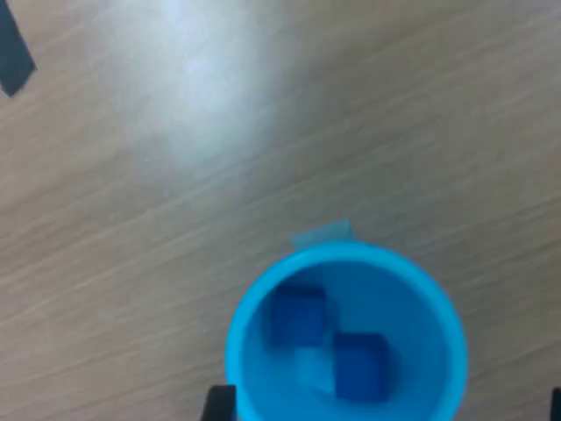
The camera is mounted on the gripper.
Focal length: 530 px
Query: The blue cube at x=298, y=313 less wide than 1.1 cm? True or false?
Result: False
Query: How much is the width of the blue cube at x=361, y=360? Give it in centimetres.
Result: ~3.0 cm
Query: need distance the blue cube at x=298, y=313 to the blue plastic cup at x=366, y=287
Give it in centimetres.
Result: ~4.1 cm
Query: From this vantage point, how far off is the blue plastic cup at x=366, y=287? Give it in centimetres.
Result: ~28.7 cm
